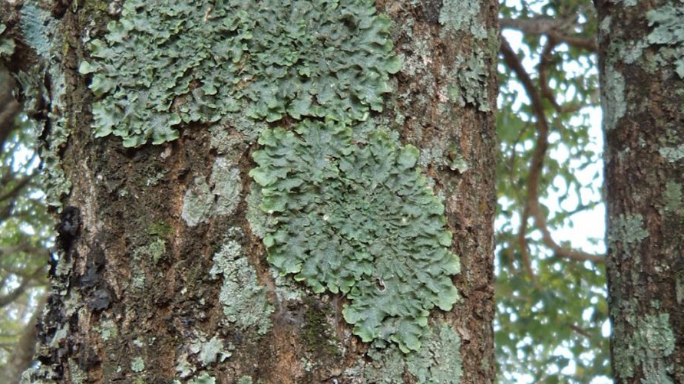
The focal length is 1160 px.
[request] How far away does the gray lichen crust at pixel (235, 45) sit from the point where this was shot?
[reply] Around 600mm.
